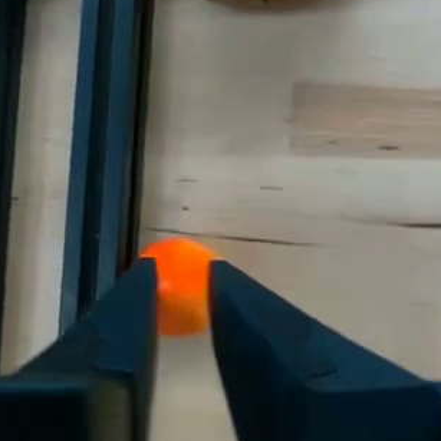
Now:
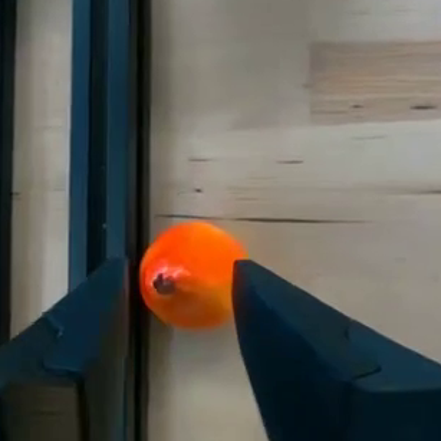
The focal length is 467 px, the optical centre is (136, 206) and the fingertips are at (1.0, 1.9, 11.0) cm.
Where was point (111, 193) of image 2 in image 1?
[106, 207]
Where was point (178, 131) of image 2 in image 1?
[170, 153]
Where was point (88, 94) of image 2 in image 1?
[90, 114]
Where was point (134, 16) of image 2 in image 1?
[137, 45]
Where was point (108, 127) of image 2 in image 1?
[107, 146]
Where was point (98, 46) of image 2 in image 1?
[102, 70]
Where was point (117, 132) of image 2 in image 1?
[114, 152]
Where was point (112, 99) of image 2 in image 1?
[112, 121]
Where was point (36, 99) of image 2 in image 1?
[39, 112]
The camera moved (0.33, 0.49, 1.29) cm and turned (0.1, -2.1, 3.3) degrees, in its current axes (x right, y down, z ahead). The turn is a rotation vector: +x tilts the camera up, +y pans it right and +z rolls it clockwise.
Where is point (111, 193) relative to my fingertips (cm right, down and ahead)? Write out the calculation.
In image 1: (106, 207)
Lens distortion: small
Without the rotation = (106, 207) rotated by (-0.1, 2.1, -3.3) degrees = (123, 209)
Parallax in y = 209 - 193 = 16 px
Pixels from centre = 209 - 206 = 3 px
Depth = (focal length * move down - pixels from centre * move ahead) / parallax = (467 * 0.49 - 3 * 1.29) / 16 = (228.83 - 3.87) / 16 = 224.96 / 16 = 14.1 cm
Right of the camera = (x - centre x) * depth / focal length = (111 - 136) * 14.1 / 467 = -0.8 cm
Down from the camera = (y - centre y) * depth / focal length = (193 - 206) * 14.1 / 467 = -0.4 cm
From the fingertips = (right, down, depth) - fingertips = (-0.8, -0.4, 14.1) - (1.0, 1.9, 11.0) = (-1.8, -2.3, 3.1) cm
Would closing now pinch that exact spot? no
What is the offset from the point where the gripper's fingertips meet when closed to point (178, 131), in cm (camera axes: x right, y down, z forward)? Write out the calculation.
In image 1: (170, 153)
Lens distortion: small
Without the rotation = (170, 153) rotated by (-0.1, 2.1, -3.3) degrees = (184, 151)
Parallax in y = 151 - 131 = 20 px
Pixels from centre = 151 - 206 = -55 px
Depth = (focal length * move down - pixels from centre * move ahead) / parallax = (467 * 0.49 - (-55) * 1.29) / 20 = (228.83 - (-70.95)) / 20 = 299.78 / 20 = 15.0 cm
Right of the camera = (x - centre x) * depth / focal length = (178 - 136) * 15.0 / 467 = 1.3 cm
Down from the camera = (y - centre y) * depth / focal length = (131 - 206) * 15.0 / 467 = -2.4 cm
From the fingertips = (right, down, depth) - fingertips = (1.3, -2.4, 15.0) - (1.0, 1.9, 11.0) = (0.3, -4.3, 4.0) cm
Would closing now pinch that exact spot? no
